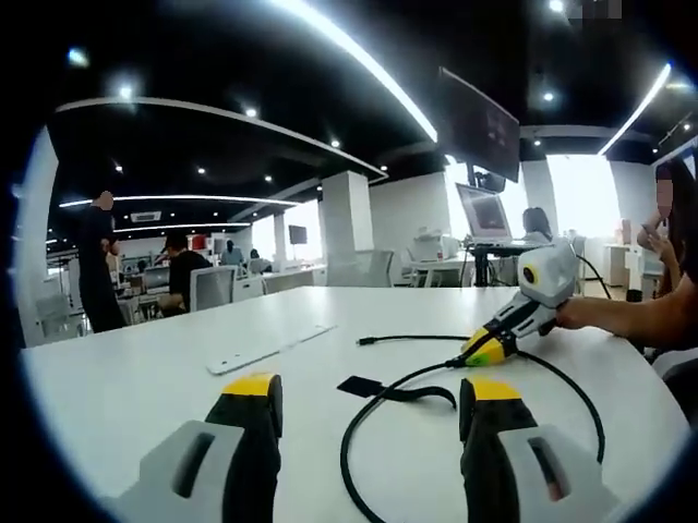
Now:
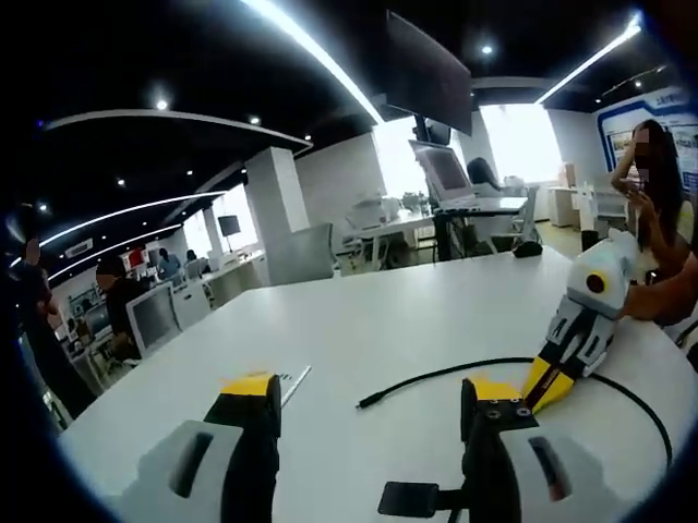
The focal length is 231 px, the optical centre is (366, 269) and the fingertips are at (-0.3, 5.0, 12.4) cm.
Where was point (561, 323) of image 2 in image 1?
[508, 308]
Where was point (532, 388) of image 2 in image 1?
[471, 347]
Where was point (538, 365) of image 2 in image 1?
[479, 333]
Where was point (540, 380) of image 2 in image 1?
[478, 342]
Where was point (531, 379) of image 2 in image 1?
[473, 341]
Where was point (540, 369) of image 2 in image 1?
[478, 335]
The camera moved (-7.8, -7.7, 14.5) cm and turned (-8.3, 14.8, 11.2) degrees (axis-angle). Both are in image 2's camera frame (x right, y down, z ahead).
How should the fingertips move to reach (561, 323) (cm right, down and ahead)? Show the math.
Match in image 1: (508, 308)
Lens distortion: too large to triangulate
Depth by eye ~ 17.6 cm
Right of the camera ~ 20.8 cm
Down from the camera ~ 5.8 cm
Offset = (right, down, depth) - fingertips = (20.8, 5.8, 17.6) - (-0.3, 5.0, 12.4) = (21.1, 0.8, 5.2) cm
Between the fingers? no
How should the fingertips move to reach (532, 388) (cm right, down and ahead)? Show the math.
Match in image 1: (471, 347)
Lens distortion: too large to triangulate
Depth by eye ~ 15.6 cm
Right of the camera ~ 15.9 cm
Down from the camera ~ 11.5 cm
Offset = (right, down, depth) - fingertips = (15.9, 11.5, 15.6) - (-0.3, 5.0, 12.4) = (16.2, 6.5, 3.2) cm
Between the fingers? no
